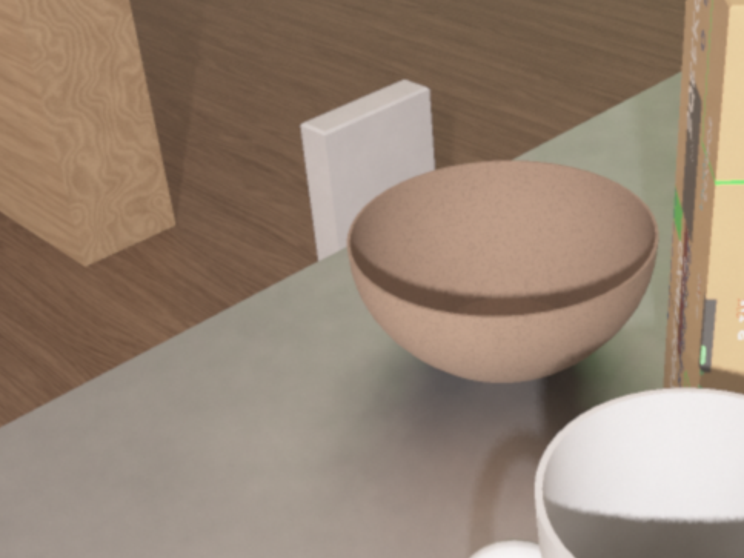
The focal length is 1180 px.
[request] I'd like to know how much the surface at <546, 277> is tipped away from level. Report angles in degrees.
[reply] 42
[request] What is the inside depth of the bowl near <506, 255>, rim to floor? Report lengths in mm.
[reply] 64
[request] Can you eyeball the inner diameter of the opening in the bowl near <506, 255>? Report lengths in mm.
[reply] 150
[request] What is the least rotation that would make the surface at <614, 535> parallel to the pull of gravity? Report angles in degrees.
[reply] 4
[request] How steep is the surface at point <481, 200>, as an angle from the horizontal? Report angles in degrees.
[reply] 72
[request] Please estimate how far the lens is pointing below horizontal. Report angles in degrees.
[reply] 32
